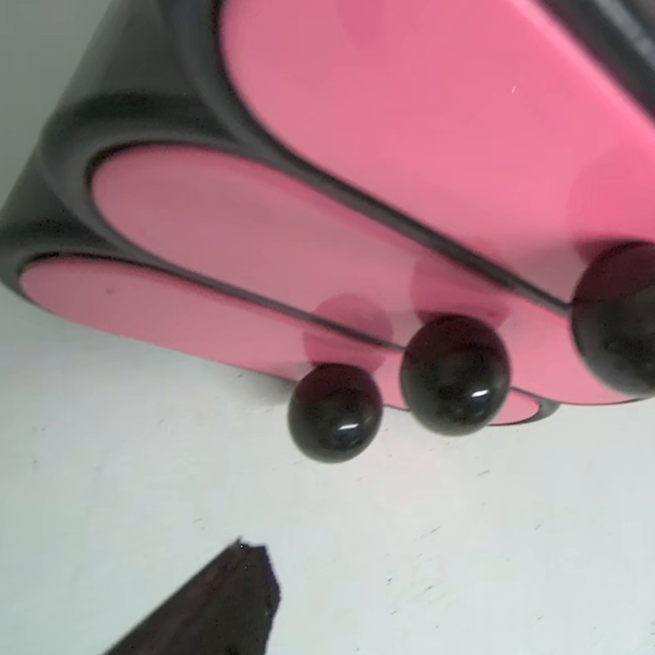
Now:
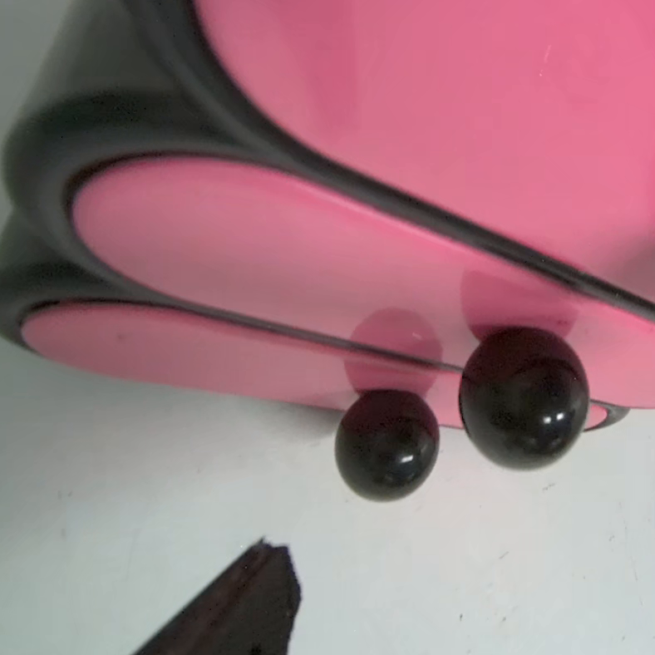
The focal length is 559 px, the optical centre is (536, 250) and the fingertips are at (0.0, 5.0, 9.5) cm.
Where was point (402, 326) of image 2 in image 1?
[358, 307]
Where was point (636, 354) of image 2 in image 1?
[554, 347]
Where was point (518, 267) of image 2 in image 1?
[460, 265]
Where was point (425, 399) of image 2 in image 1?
[372, 375]
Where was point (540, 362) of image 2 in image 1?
[471, 346]
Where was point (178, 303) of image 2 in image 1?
[166, 266]
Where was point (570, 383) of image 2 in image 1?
[495, 366]
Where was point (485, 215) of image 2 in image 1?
[432, 218]
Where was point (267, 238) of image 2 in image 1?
[249, 217]
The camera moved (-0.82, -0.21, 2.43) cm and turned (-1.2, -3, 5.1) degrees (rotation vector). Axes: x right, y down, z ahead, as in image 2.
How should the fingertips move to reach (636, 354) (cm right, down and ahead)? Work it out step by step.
In image 1: (554, 347)
Lens distortion: small
Without the rotation = (554, 347) rotated by (1.2, 3, -5.1) degrees = (591, 332)
Shift in x = 591 - 636 = -45 px
Pixels from centre = 591 - 536 = 55 px
Depth = (focal length * move right - pixels from centre * move ahead) / shift = (559 * (-0.82) - 55 * 2.43) / (-45) = (-458.38 - 133.65) / (-45) = -592.03 / (-45) = 13.2 cm
Right of the camera: about 2.4 cm
Down from the camera: about 2.3 cm
Offset = (right, down, depth) - fingertips = (2.4, 2.3, 13.2) - (0.0, 5.0, 9.5) = (2.4, -2.7, 3.7) cm
Would the fingertips close on that exact spot? no
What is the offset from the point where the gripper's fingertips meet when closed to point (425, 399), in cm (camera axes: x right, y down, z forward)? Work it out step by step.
In image 1: (372, 375)
Lens distortion: small
Without the rotation = (372, 375) rotated by (1.2, 3, -5.1) degrees = (415, 374)
Shift in y = 374 - 399 = -25 px
Pixels from centre = 374 - 250 = 124 px
Depth = (focal length * move down - pixels from centre * move ahead) / shift = (559 * (-0.21) - 124 * 2.43) / (-25) = (-117.39 - 301.32) / (-25) = -418.71 / (-25) = 16.7 cm
Right of the camera: about -3.3 cm
Down from the camera: about 4.2 cm
Offset = (right, down, depth) - fingertips = (-3.3, 4.2, 16.7) - (0.0, 5.0, 9.5) = (-3.3, -0.8, 7.2) cm
Would the fingertips close on that exact spot? no
